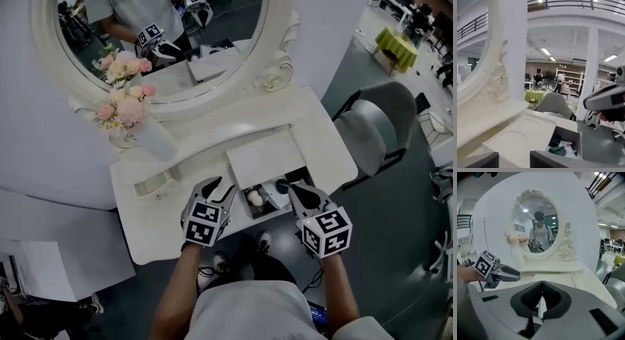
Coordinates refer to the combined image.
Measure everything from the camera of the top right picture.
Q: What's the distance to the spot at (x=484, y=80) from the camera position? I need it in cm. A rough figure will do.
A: 31 cm from the camera.
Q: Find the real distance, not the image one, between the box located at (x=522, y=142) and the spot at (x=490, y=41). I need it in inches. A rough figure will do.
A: Around 16 in.
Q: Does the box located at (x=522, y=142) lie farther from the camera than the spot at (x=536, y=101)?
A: No.
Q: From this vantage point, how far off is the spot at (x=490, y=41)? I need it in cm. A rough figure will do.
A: Somewhere near 35 cm.
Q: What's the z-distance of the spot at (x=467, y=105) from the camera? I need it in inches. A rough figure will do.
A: 9 in, roughly.
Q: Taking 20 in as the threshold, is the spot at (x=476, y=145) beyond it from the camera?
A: No.
